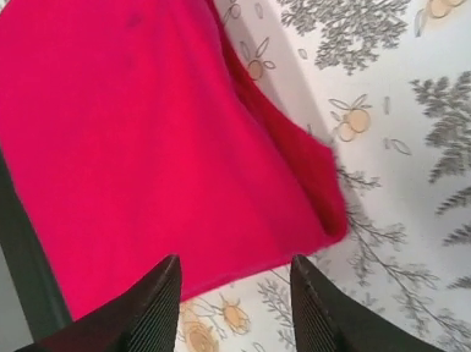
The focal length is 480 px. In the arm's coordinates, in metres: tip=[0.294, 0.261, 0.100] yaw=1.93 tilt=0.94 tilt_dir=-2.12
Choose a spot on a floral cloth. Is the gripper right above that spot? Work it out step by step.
Floral cloth: pixel (443, 39)
Going straight down, the gripper lands at: (360, 219)
Offset right in the picture: about 0.032 m
Offset up in the picture: about 0.073 m
Picture right, in the arm's axes = (cos(yaw), sin(yaw)) = (cos(1.93), sin(1.93)) = (-0.352, 0.936)
Picture up, in the arm's axes = (-sin(yaw), cos(yaw)) = (-0.936, -0.352)
Move = offset right * picture right + offset up * picture up = 0.032 * (-0.352, 0.936) + 0.073 * (-0.936, -0.352) = (-0.080, 0.004) m
New position = tip + move = (0.294, 0.261) + (-0.080, 0.004) = (0.214, 0.265) m
Distance to move = sqrt((-0.080)^2 + 0.004^2) = 0.080 m
Lined up (within 0.02 m)? 0.080 >= 0.02, so no
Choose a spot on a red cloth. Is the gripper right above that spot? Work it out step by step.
Red cloth: pixel (144, 146)
Going straight down, the gripper lands at: (360, 219)
Offset right in the picture: about -0.114 m
Offset up in the picture: about 0.028 m
Picture right, in the arm's axes = (cos(yaw), sin(yaw)) = (cos(1.93), sin(1.93)) = (-0.352, 0.936)
Picture up, in the arm's axes = (-sin(yaw), cos(yaw)) = (-0.936, -0.352)
Move = offset right * picture right + offset up * picture up = -0.114 * (-0.352, 0.936) + 0.028 * (-0.936, -0.352) = (0.014, -0.117) m
New position = tip + move = (0.294, 0.261) + (0.014, -0.117) = (0.308, 0.144) m
Distance to move = sqrt(0.014^2 + (-0.117)^2) = 0.118 m
Lined up (within 0.02 m)? 0.118 >= 0.02, so no
